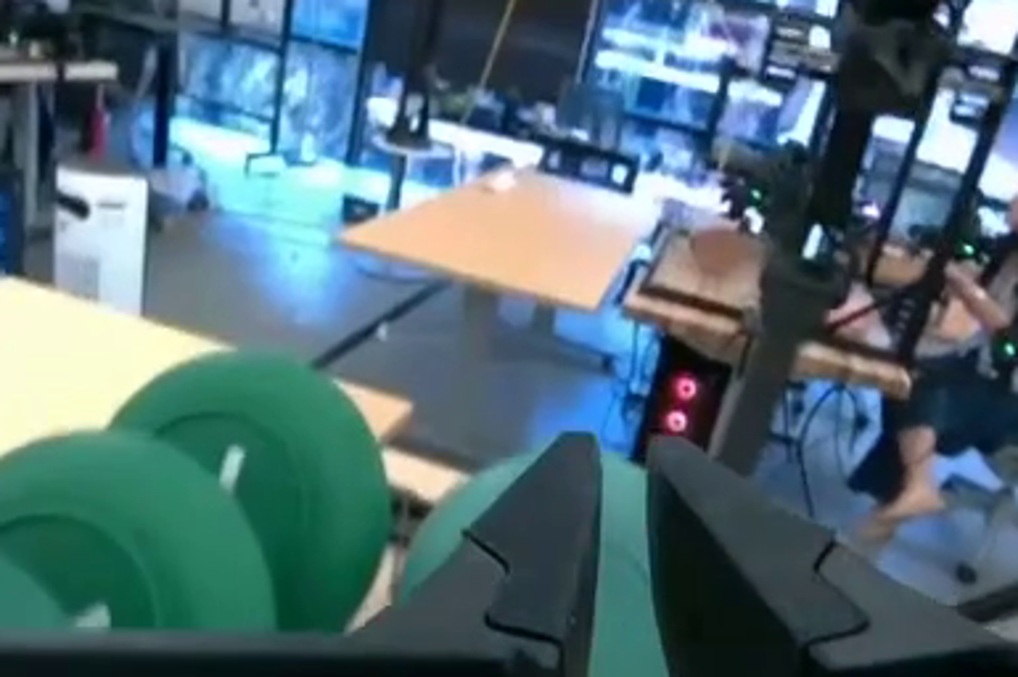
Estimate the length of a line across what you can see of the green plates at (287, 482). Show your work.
Actual span ≈ 21.4 cm
Edge pixels: (189, 362), (371, 583)
Span in the image = √((371 − 189)² + (583 − 362)²) = 286 px
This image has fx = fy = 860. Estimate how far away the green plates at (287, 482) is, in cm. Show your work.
Distance = focal length × actual span / span in the image = 860 × 21.4 / 286 = 64.3 cm
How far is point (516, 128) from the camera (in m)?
4.101
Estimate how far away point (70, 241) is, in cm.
159.5
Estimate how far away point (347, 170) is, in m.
4.725
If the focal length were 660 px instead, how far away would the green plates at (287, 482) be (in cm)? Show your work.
Distance = focal length × actual span / span in the image = 660 × 21.4 / 286 = 49.4 cm
